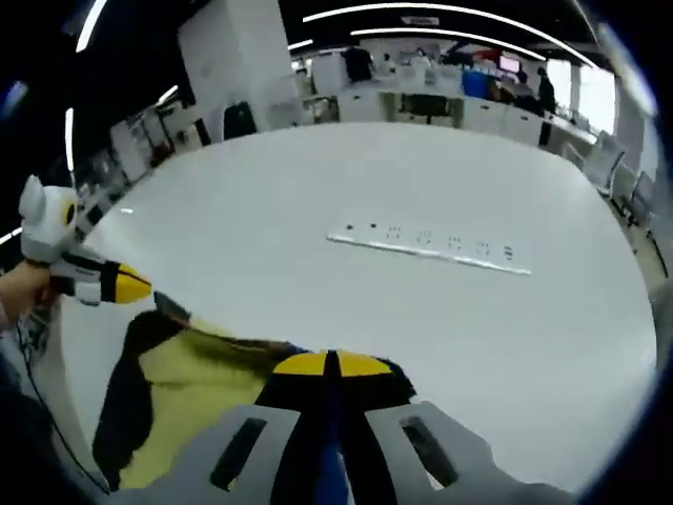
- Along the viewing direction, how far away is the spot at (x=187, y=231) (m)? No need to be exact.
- 0.41 m
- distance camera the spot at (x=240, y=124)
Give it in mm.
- 2109 mm
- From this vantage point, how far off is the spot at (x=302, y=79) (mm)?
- 1835 mm
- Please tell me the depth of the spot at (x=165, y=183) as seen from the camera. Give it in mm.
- 778 mm
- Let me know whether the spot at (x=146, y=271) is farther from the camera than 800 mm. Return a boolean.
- false
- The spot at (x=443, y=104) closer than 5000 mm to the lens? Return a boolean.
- true
